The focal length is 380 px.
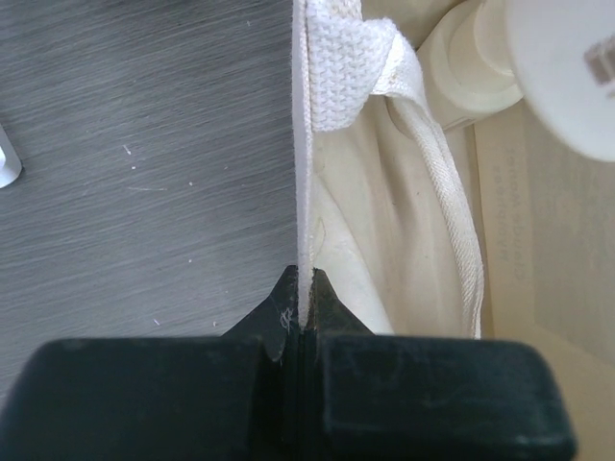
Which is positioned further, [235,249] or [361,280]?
[235,249]

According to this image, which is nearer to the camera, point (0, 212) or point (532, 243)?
point (532, 243)

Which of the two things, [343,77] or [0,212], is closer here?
[343,77]

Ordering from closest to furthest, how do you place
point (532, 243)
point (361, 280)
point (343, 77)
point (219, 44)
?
point (343, 77) → point (361, 280) → point (532, 243) → point (219, 44)

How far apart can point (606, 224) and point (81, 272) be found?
0.421 m

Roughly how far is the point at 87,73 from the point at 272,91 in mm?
172

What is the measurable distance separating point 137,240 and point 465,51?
311 millimetres

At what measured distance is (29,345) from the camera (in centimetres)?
36.7

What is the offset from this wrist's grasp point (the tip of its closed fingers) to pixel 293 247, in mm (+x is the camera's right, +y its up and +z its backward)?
(-11, 3, -208)

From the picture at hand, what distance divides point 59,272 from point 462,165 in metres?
0.391

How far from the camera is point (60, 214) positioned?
0.356 metres

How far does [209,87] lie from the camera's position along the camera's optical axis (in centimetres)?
34.5

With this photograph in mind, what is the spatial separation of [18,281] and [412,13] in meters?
0.421

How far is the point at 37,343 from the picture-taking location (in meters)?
0.367

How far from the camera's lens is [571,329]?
25.4 centimetres

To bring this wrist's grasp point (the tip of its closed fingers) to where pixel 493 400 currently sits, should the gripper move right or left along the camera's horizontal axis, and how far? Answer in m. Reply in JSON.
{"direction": "right", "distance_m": 0.018}

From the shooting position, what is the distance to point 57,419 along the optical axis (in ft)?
0.102

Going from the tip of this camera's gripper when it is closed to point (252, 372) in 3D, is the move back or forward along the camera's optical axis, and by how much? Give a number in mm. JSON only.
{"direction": "back", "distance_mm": 110}

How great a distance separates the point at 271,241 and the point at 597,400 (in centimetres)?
26.8

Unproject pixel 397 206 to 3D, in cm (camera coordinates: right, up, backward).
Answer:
(8.3, 2.3, -34.7)

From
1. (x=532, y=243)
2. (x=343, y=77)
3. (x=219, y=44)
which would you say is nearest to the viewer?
(x=343, y=77)

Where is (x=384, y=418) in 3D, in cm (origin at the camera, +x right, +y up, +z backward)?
(0.6, -1.6, -3.1)

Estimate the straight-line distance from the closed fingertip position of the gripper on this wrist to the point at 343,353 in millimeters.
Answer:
114

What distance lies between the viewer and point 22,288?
362 millimetres

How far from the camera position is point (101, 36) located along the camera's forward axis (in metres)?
0.342

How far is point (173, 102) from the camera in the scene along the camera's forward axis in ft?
1.137

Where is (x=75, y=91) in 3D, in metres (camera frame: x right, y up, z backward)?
(-0.216, 0.131, -0.346)
